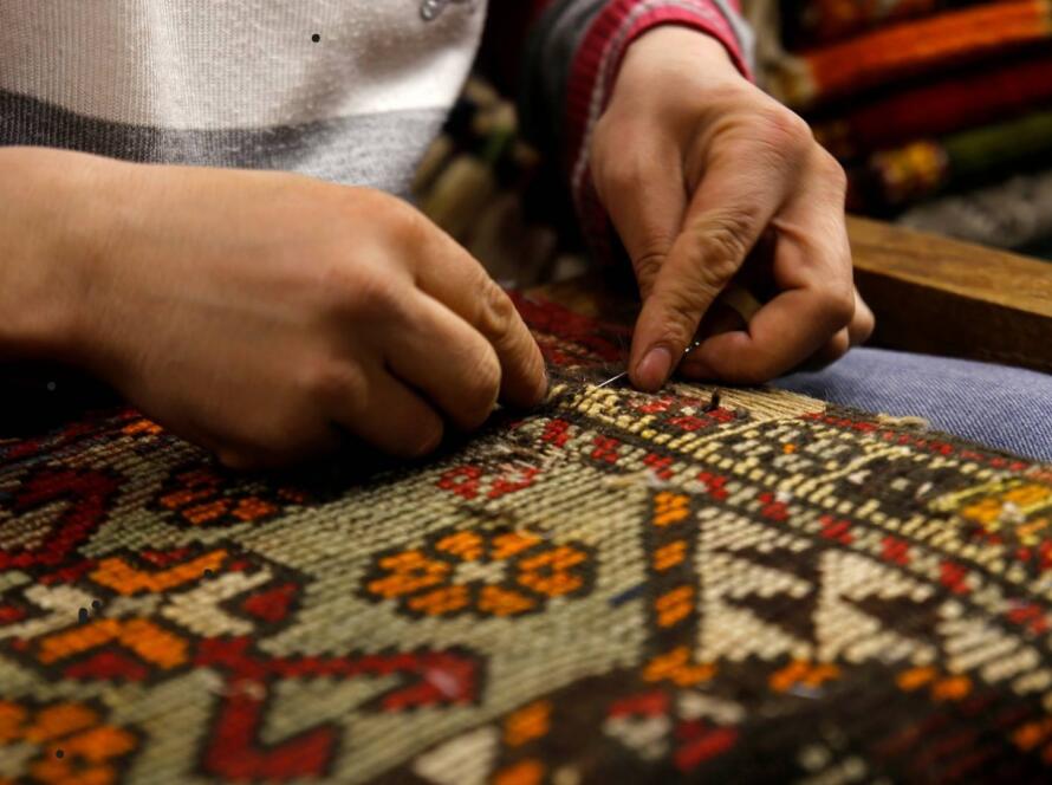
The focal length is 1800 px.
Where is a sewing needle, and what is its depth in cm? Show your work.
Location: (625, 372)
Endpoints: (596, 387), (700, 344)
Apparent span = √((700 − 596)² + (387 − 344)²) = 113 px
True span ≈ 3.6 cm
Distance = focal length × true span / apparent span = 1800 × 3.6 / 113 = 57.3 cm
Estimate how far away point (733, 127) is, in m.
0.589
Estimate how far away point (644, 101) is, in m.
0.630
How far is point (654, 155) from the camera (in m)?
0.613
